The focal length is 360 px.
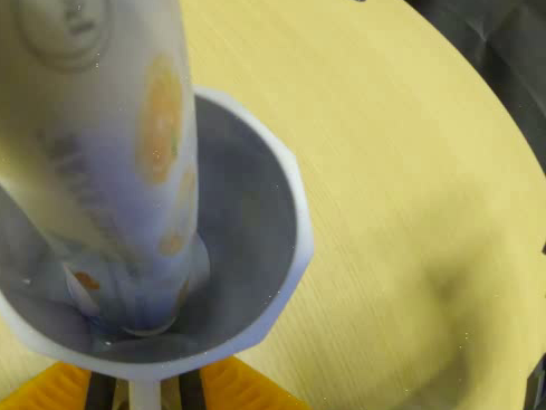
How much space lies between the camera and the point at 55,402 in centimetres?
7.7

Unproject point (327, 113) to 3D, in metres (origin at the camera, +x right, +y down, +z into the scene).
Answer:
(0.043, -0.073, 0.254)

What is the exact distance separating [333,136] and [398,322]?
5.77 inches

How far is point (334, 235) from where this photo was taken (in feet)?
0.71

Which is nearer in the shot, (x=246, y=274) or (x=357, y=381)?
(x=246, y=274)

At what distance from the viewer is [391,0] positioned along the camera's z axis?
40.6 cm

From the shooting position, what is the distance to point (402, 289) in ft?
0.75

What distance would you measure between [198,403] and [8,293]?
0.07 meters

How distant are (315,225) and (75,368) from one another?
0.16m

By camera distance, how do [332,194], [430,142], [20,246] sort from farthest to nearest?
[430,142]
[332,194]
[20,246]

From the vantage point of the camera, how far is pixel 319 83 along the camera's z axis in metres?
0.27

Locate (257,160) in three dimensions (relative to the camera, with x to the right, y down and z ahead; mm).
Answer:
(-4, -13, 94)

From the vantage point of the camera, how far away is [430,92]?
332 millimetres

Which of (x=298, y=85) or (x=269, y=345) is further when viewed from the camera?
(x=298, y=85)

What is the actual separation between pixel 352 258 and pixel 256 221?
0.13m

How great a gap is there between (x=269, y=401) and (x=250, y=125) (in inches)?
3.60

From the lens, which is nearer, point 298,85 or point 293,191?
point 293,191

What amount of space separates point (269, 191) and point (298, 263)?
0.95 inches

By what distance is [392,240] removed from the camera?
23.7 cm

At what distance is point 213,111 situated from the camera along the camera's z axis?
8.8cm

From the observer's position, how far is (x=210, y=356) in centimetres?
7.1

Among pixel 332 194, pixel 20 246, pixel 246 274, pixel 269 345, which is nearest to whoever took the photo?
pixel 20 246

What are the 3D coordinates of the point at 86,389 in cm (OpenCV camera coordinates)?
(-5.2, 6.8, 8.8)
